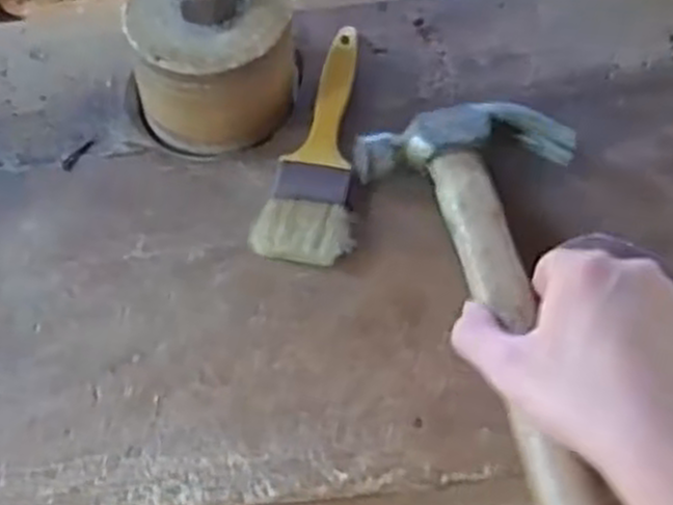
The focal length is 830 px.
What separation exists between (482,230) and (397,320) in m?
0.07

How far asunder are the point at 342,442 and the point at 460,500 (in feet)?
0.37

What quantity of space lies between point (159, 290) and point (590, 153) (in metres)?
0.27

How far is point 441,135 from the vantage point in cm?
50.6

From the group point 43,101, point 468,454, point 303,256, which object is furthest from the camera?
point 43,101

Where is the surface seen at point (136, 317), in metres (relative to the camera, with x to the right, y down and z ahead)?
(-0.119, 0.039, 0.479)

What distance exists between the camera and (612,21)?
597mm

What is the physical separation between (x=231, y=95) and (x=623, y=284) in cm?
24.5

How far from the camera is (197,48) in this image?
48.6 centimetres

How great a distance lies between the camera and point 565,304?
0.40 meters

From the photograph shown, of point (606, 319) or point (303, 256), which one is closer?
point (606, 319)

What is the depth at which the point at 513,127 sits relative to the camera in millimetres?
521

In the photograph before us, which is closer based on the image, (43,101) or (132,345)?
(132,345)

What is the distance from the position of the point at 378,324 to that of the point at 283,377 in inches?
2.49

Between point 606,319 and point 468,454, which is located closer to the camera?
point 606,319

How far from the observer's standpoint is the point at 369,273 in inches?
19.46

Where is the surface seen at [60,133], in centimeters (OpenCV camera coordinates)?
(-18.6, -8.0, 54.6)

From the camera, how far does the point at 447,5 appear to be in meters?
0.61

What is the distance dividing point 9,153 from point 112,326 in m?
0.15

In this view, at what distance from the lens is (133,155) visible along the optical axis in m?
0.54

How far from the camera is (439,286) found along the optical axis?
1.606ft

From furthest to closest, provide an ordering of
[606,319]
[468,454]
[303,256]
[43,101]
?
[43,101]
[303,256]
[468,454]
[606,319]

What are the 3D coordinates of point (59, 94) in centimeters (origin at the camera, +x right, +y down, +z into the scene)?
(-19.1, -10.9, 56.1)
